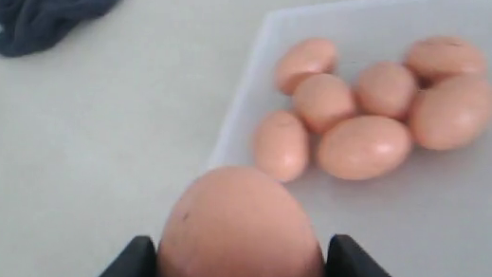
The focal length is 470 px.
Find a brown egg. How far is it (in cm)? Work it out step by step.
Pixel: (452, 112)
Opposite edges: (443, 81), (464, 145)
Size in pixels = sqrt((464 - 443)^2 + (145 - 81)^2) = 67 px
Actual size ≈ 4.3 cm
Distance = focal length * actual size / size in pixels = 470 * 4.3 / 67 = 30.2 cm
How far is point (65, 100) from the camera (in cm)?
51.2
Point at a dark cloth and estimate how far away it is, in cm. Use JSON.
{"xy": [38, 12], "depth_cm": 58.2}
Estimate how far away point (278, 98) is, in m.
0.413
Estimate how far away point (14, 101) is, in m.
0.540
